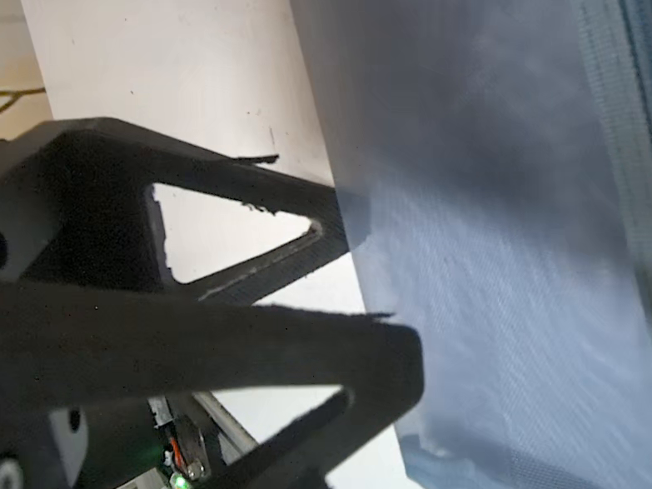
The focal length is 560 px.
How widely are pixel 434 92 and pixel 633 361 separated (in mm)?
75

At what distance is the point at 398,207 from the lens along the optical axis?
0.554ft

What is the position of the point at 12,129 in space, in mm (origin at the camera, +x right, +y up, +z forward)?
(-324, 124, 751)

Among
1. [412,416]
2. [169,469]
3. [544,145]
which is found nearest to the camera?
[544,145]

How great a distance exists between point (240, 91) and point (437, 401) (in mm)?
141

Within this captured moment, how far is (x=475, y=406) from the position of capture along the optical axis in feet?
0.55

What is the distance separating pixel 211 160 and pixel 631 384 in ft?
0.42

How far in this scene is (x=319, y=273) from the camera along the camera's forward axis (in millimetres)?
230

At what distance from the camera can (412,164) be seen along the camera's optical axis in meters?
0.15

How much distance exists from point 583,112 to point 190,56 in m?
0.22

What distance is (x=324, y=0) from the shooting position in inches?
6.61

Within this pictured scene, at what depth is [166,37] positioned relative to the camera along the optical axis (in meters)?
0.31

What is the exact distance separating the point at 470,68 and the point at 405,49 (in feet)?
0.08

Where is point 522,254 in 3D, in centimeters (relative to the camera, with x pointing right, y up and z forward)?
(4.7, -0.3, 12.8)

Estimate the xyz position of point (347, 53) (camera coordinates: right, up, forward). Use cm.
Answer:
(0.7, 5.2, 16.5)

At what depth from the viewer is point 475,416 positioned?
16.8cm

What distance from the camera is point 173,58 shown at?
30.6 centimetres

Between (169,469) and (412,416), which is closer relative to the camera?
(412,416)

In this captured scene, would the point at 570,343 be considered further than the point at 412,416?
No

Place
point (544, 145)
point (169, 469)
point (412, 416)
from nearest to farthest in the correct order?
point (544, 145) → point (412, 416) → point (169, 469)

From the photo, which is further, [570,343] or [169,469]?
[169,469]

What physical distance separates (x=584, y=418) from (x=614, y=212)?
0.05 meters

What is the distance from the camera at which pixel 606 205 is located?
0.334 feet
